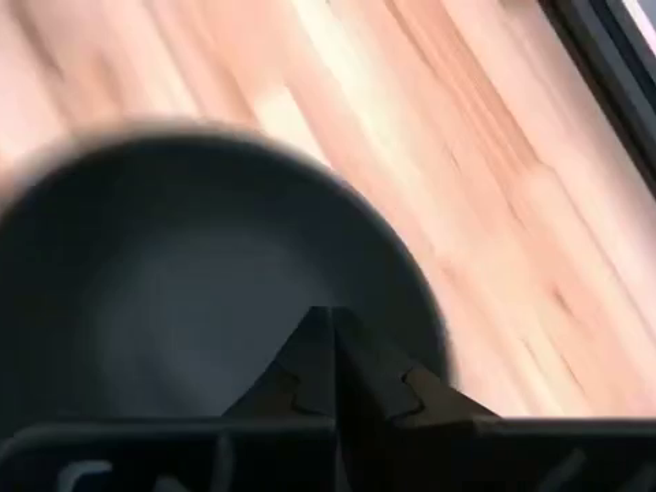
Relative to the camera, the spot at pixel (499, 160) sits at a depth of 0.24 m.
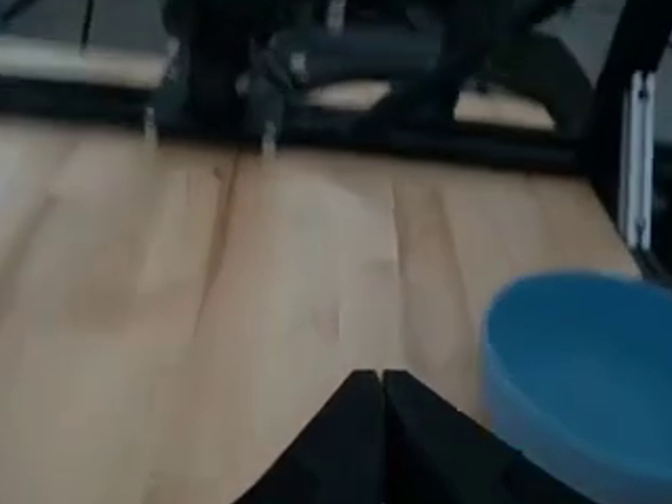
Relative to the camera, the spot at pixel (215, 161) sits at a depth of 0.62 m.
